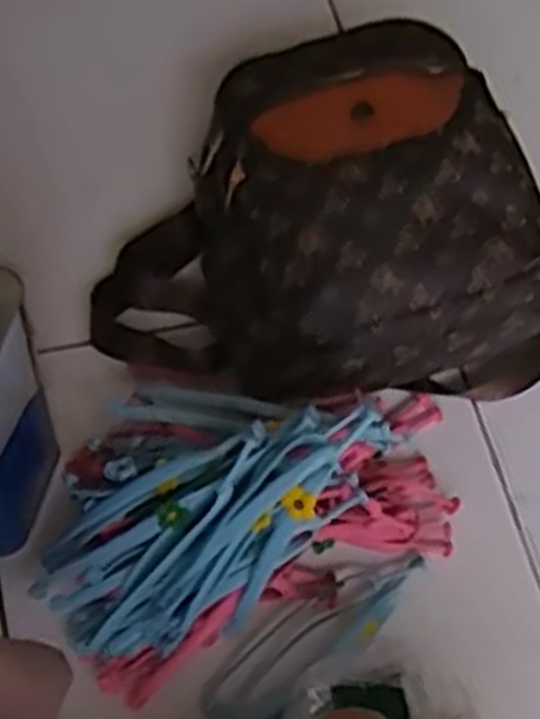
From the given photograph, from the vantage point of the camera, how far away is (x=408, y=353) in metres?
0.754

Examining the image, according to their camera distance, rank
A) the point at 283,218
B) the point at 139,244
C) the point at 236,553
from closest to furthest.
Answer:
the point at 236,553
the point at 283,218
the point at 139,244

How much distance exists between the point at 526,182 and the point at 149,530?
0.359 metres

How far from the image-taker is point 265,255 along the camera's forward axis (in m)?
0.741

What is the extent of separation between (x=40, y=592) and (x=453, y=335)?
34.3 centimetres

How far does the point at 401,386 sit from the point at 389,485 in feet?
0.271

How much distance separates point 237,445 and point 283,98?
0.279 meters

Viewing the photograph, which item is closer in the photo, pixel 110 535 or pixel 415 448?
pixel 110 535

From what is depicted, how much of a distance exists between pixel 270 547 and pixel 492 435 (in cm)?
22.6

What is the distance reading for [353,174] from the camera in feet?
2.460

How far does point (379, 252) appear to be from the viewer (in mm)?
736

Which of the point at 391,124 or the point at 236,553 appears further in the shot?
the point at 391,124

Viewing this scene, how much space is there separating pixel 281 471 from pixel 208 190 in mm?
280

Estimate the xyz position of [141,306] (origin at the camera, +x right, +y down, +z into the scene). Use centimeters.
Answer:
(-10.5, -4.2, 84.8)

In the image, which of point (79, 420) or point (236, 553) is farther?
point (79, 420)

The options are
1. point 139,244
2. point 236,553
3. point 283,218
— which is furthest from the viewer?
point 139,244

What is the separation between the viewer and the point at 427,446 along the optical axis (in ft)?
2.682

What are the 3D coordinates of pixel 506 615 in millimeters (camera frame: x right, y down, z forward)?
(178, 193, 782)

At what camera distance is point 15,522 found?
754 mm

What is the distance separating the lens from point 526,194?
75.4cm

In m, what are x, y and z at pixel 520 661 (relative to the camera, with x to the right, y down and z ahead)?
(0.186, 0.226, 0.770)

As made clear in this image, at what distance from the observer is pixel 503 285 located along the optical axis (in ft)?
2.439

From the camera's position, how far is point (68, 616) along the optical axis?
706mm
